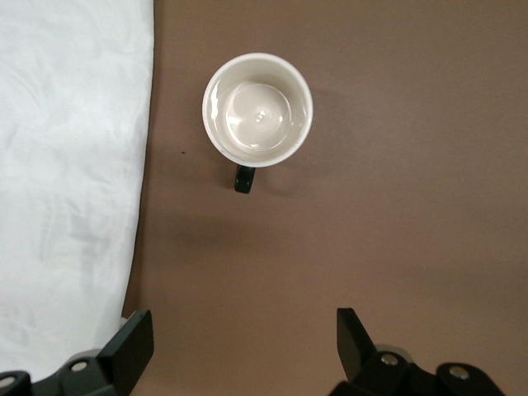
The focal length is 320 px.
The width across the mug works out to 0.096 meters.
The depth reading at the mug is 0.351 meters.
